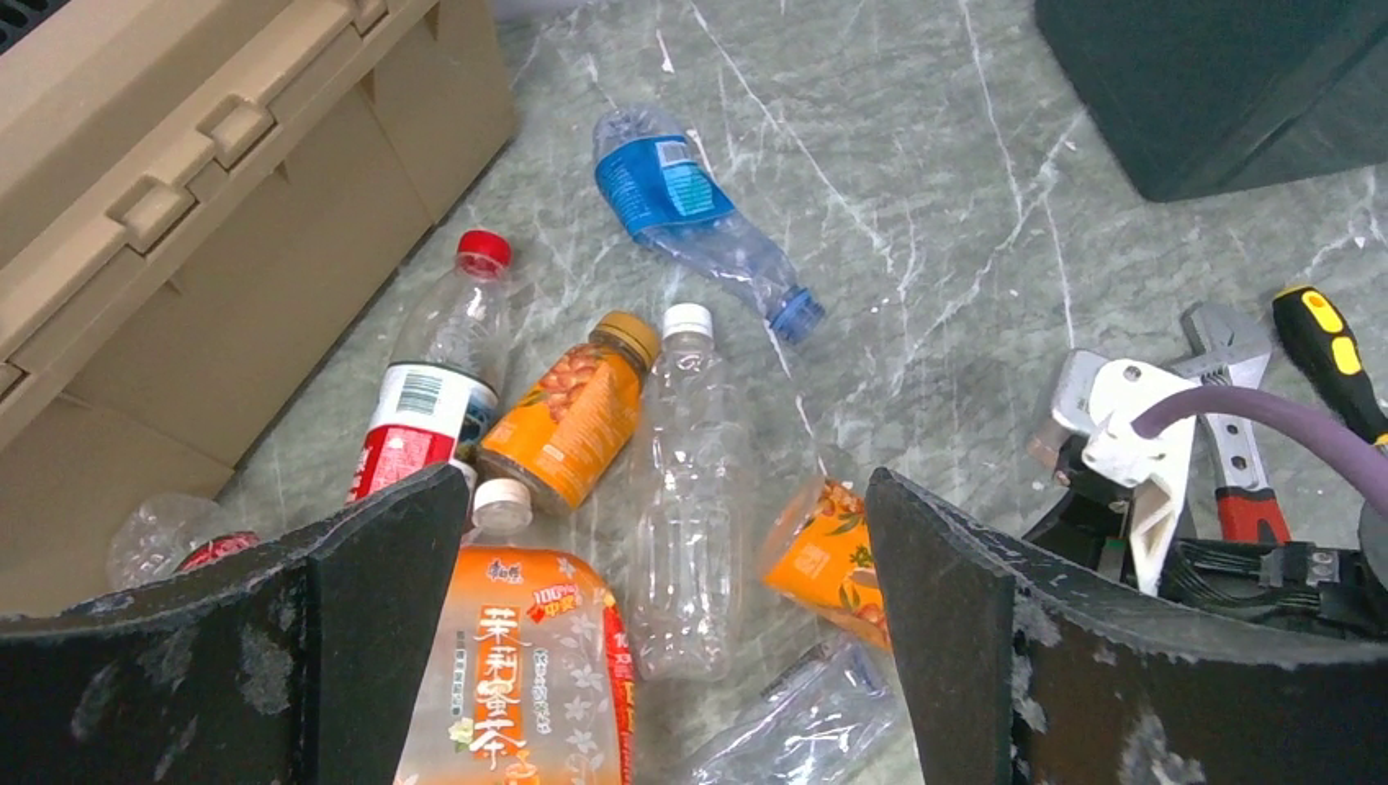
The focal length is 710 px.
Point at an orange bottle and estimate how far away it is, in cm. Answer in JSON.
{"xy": [552, 445], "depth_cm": 36.2}
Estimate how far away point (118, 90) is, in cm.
26.7
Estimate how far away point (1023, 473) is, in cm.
41.1
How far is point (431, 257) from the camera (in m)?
0.480
